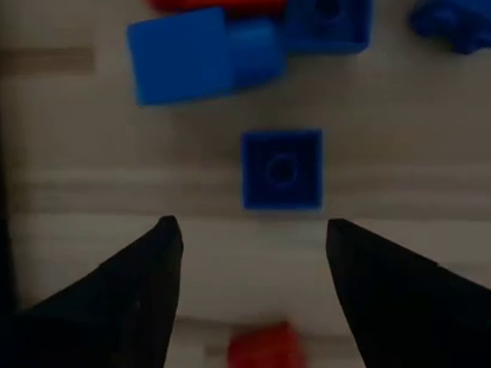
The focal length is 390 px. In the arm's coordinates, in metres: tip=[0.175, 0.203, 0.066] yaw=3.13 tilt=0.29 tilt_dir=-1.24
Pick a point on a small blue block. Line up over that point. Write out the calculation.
Small blue block: pixel (282, 154)
Going straight down, the gripper lands at: (260, 209)
Error right in the picture ≈ 0.009 m
Error up in the picture ≈ 0.022 m
Picture right, in the arm's axes = (cos(yaw), sin(yaw)) = (cos(3.13), sin(3.13)) = (-1.000, 0.012)
Picture up, in the arm's axes = (-sin(yaw), cos(yaw)) = (-0.012, -1.000)
Move = error right * picture right + error up * picture up = 0.009 * (-1.000, 0.012) + 0.022 * (-0.012, -1.000) = (-0.009, -0.022) m
Goal = tip + move = (0.175, 0.203) + (-0.009, -0.022) = (0.166, 0.181) m
Length of the move = sqrt((-0.009)^2 + (-0.022)^2) = 0.024 m
Lined up to begin with (within 0.02 m)? 0.024 >= 0.02, so no
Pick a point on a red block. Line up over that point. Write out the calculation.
Red block: pixel (266, 357)
Going straight down, the gripper lands at: (260, 209)
Error right in the picture ≈ 0.004 m
Error up in the picture ≈ -0.069 m
Picture right, in the arm's axes = (cos(yaw), sin(yaw)) = (cos(3.13), sin(3.13)) = (-1.000, 0.012)
Picture up, in the arm's axes = (-sin(yaw), cos(yaw)) = (-0.012, -1.000)
Move = error right * picture right + error up * picture up = 0.004 * (-1.000, 0.012) + (-0.069) * (-0.012, -1.000) = (-0.003, 0.069) m
Goal = tip + move = (0.175, 0.203) + (-0.003, 0.069) = (0.172, 0.272) m
Length of the move = sqrt((-0.003)^2 + 0.069^2) = 0.069 m
Lined up to begin with (within 0.02 m)? 0.069 >= 0.02, so no
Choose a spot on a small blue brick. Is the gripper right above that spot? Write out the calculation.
Small blue brick: pixel (201, 56)
Going straight down, the gripper lands at: (260, 209)
Error right in the picture ≈ -0.023 m
Error up in the picture ≈ 0.060 m
Picture right, in the arm's axes = (cos(yaw), sin(yaw)) = (cos(3.13), sin(3.13)) = (-1.000, 0.012)
Picture up, in the arm's axes = (-sin(yaw), cos(yaw)) = (-0.012, -1.000)
Move = error right * picture right + error up * picture up = -0.023 * (-1.000, 0.012) + 0.060 * (-0.012, -1.000) = (0.022, -0.060) m
Goal = tip + move = (0.175, 0.203) + (0.022, -0.060) = (0.197, 0.143) m
Length of the move = sqrt(0.022^2 + (-0.060)^2) = 0.064 m
Lined up (within 0.02 m)? 0.064 >= 0.02, so no
